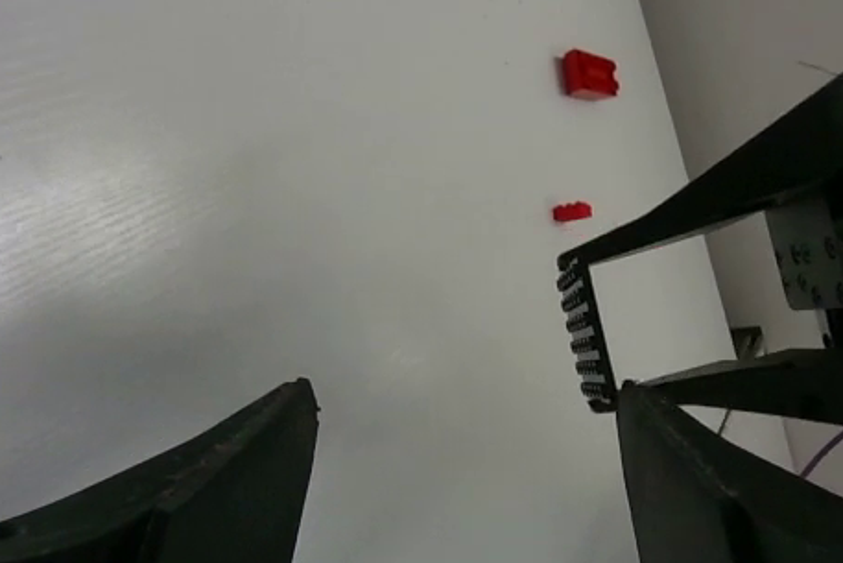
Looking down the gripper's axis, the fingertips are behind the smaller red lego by 0.317 meters.
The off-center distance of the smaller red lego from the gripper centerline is 0.066 meters to the right.
